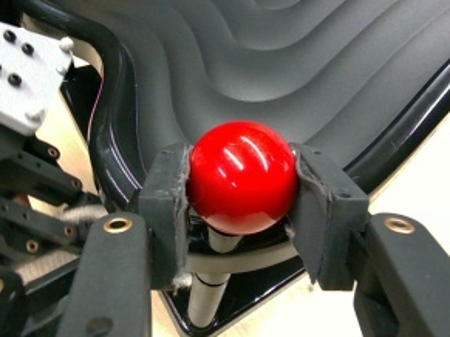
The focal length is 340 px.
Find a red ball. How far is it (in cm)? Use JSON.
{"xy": [242, 178], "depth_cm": 8.8}
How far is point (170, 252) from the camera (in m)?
0.08
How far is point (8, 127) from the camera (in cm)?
11.2
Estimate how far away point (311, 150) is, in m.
0.10
